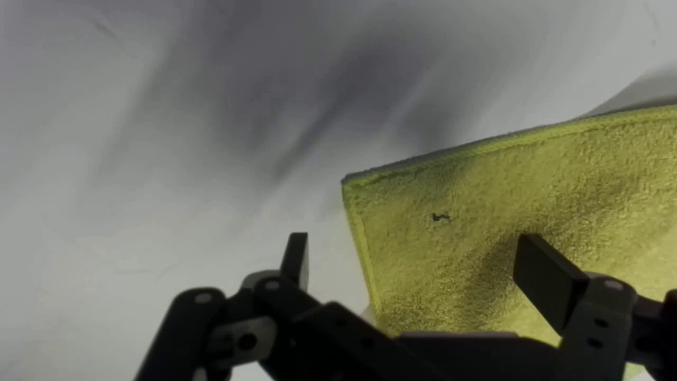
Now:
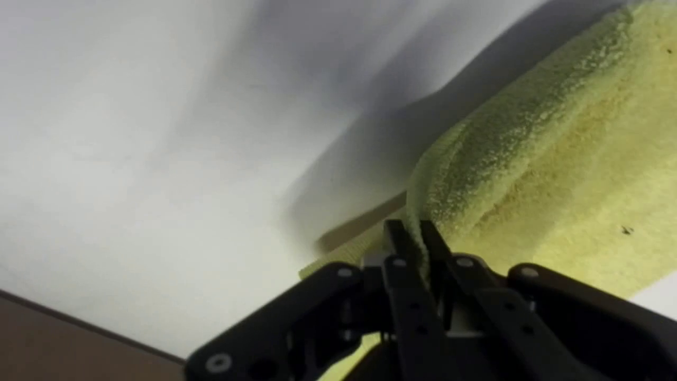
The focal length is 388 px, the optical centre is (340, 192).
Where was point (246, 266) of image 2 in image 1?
hidden
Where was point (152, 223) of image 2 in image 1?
hidden
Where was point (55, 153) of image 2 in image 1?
[100, 272]
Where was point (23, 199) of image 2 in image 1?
[61, 319]
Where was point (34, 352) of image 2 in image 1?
out of view
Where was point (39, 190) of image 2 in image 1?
[79, 308]
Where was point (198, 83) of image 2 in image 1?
[249, 198]
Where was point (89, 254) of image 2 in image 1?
[125, 366]
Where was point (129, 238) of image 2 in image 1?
hidden
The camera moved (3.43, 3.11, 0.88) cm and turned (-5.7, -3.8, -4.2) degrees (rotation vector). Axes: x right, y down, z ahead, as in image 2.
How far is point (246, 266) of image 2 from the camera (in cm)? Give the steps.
In image 1: hidden, so can't triangulate
Estimated depth ~ 23.5 cm
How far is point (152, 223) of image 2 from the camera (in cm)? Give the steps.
In image 1: hidden, so can't triangulate
Estimated depth ~ 21.7 cm
